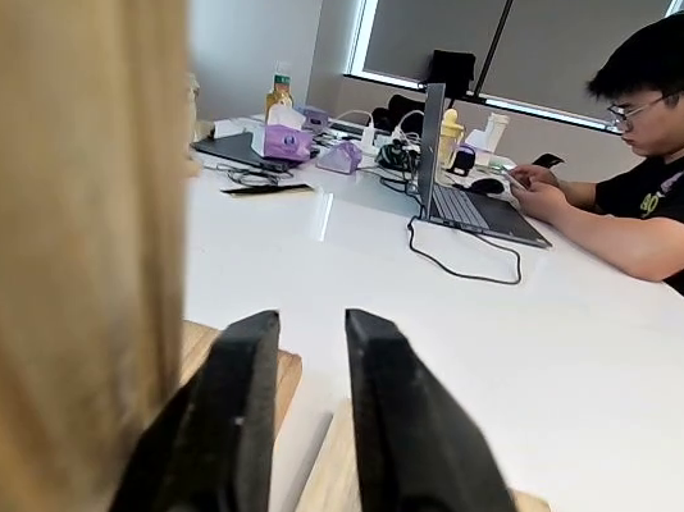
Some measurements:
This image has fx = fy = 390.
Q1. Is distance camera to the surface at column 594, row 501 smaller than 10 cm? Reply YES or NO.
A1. NO

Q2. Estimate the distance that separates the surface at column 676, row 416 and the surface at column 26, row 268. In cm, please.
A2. Measured point to point, the surface at column 676, row 416 and the surface at column 26, row 268 are 51 cm apart.

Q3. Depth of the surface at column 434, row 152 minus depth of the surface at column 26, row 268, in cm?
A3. Measured from the camera, the surface at column 434, row 152 sits behind the surface at column 26, row 268 by 70 cm.

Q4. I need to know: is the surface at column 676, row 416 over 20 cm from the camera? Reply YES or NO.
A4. YES

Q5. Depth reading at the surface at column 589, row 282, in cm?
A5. Seen from the camera, the surface at column 589, row 282 lies at a depth of 67 cm.

